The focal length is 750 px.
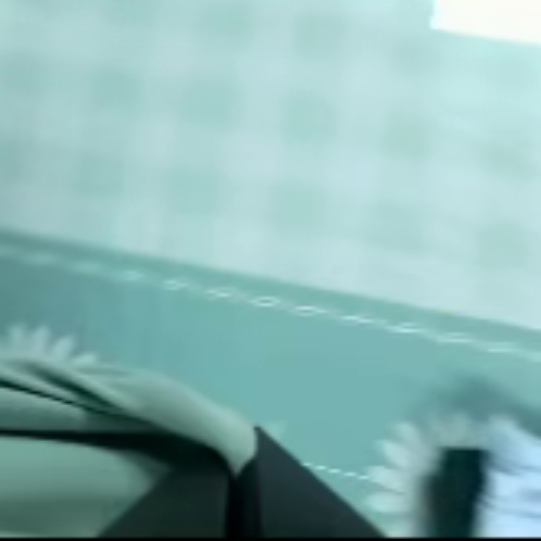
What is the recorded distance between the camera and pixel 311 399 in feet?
1.810

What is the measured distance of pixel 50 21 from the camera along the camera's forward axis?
622 millimetres

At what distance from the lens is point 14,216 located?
58.5 cm

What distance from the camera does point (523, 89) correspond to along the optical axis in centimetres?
62.4

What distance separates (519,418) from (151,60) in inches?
15.89

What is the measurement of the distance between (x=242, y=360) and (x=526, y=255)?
9.20 inches

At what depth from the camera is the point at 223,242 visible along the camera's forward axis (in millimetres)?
584

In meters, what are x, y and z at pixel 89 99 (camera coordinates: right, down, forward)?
(-0.147, -0.139, 0.608)

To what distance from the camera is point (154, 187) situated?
593 mm

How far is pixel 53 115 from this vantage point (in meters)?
0.604

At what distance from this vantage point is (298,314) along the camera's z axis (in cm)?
56.9

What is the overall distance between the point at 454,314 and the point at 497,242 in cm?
6.7

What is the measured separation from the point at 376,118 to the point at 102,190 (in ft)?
0.746

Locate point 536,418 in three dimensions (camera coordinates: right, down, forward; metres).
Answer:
(0.196, 0.110, 0.560)

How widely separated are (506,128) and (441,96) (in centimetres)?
5.8

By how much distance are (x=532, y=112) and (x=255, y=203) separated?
23.5 centimetres

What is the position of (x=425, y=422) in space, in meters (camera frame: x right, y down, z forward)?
(0.115, 0.113, 0.556)

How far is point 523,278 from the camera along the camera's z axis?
58.5 centimetres
